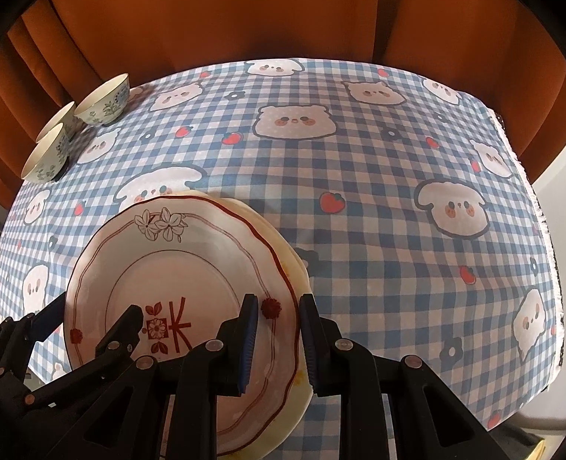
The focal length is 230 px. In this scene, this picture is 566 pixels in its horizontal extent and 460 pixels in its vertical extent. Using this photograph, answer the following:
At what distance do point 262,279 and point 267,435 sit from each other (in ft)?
0.28

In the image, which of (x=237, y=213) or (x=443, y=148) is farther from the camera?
(x=443, y=148)

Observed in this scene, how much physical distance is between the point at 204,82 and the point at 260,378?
1.462 ft

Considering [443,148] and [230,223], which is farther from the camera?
[443,148]

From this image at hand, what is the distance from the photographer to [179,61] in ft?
1.15

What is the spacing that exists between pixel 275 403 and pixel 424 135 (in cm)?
34.6

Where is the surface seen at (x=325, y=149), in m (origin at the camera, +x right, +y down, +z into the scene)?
(0.047, -0.090, 0.241)

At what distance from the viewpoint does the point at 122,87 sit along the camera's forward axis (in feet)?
0.87

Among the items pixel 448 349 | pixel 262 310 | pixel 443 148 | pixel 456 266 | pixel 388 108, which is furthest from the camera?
pixel 388 108

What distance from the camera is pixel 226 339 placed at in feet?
0.26

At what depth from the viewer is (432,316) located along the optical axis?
6.14 inches

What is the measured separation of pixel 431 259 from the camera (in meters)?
0.18

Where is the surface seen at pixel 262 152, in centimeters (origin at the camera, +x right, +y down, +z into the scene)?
(-2.2, -8.5, 24.1)

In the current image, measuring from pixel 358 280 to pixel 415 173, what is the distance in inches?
5.86

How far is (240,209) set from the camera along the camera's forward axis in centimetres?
14.1

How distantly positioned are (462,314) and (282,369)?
17.5 centimetres

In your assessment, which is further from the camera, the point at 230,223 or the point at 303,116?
the point at 303,116

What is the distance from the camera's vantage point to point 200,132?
26.5 centimetres

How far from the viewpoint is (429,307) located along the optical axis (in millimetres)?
159

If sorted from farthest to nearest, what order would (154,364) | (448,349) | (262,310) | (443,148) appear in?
(443,148) → (448,349) → (262,310) → (154,364)

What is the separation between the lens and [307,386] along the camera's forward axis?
3.52 inches

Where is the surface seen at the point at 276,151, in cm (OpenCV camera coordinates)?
(-0.7, -8.6, 24.1)

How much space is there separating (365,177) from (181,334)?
0.22 metres
